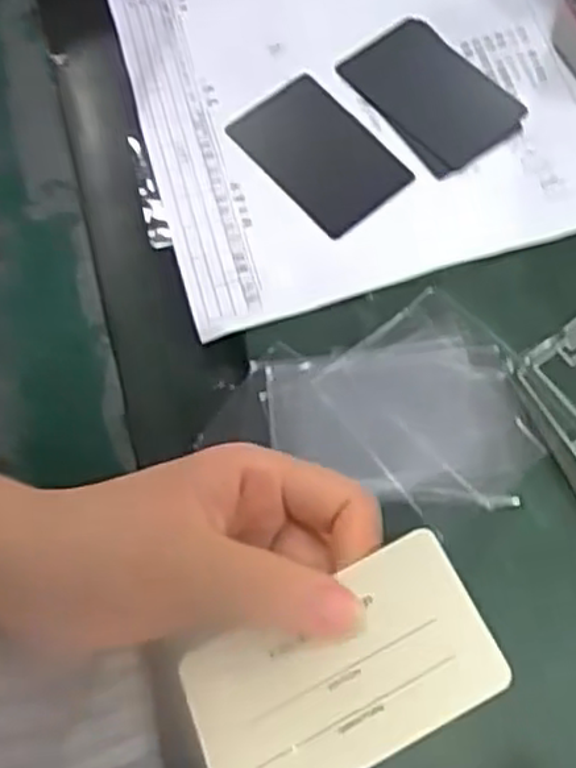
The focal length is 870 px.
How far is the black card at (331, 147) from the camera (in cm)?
43.0
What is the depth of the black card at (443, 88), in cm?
45.1
